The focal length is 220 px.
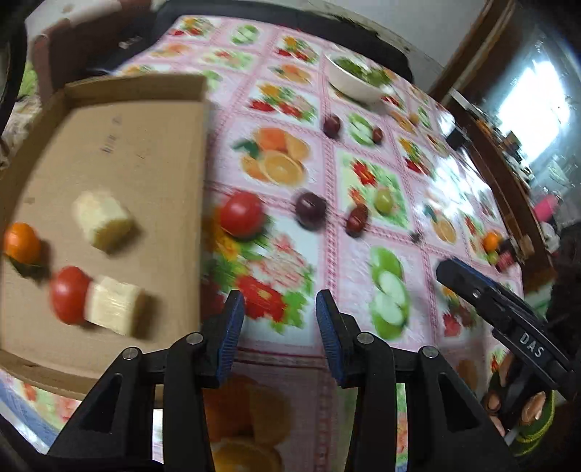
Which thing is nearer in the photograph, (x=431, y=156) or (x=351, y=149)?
(x=351, y=149)

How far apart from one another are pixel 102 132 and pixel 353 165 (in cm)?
27.5

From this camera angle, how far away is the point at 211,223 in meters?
0.155

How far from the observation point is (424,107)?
1.439 feet

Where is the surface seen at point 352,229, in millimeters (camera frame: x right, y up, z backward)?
(60, 8, -179)

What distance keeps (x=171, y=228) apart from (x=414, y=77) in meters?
1.790

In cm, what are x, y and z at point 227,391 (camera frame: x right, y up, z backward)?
(-3.0, -8.7, -10.4)

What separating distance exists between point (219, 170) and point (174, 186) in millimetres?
42

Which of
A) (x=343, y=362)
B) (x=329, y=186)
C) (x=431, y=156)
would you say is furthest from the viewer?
(x=431, y=156)

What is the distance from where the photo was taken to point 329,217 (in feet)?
0.620

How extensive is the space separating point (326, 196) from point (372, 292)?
0.093m

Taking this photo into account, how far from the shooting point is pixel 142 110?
0.181 m

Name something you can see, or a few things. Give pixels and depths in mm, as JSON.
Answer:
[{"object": "cardboard tray", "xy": [120, 153], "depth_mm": 150}, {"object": "dark plum", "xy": [311, 209], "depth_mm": 163}, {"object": "green grape", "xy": [383, 200], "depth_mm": 203}, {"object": "red date", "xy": [357, 219], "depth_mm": 178}, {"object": "red tomato", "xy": [240, 214], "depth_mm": 140}]

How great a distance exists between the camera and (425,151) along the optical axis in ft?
1.087

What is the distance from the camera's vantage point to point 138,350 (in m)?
0.064

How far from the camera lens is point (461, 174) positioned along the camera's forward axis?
35.8cm

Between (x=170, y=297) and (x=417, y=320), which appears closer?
(x=170, y=297)

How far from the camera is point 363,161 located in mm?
246
